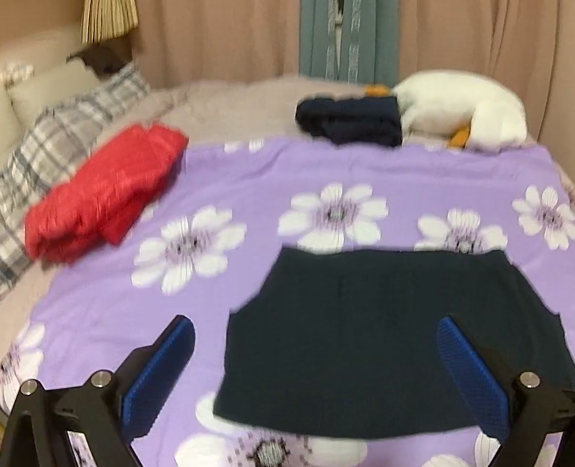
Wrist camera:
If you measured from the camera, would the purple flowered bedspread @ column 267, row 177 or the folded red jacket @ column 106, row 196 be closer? The folded red jacket, it seems.
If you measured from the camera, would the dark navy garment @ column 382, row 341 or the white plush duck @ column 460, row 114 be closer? The dark navy garment, it seems.
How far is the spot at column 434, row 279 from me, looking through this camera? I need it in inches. Looks like 18.1 in.
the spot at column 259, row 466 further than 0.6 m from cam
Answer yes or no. no
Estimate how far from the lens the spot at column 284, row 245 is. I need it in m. I'd say 0.580 m.
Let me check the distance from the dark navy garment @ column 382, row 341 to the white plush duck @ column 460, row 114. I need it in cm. My estimate is 72.8 cm.
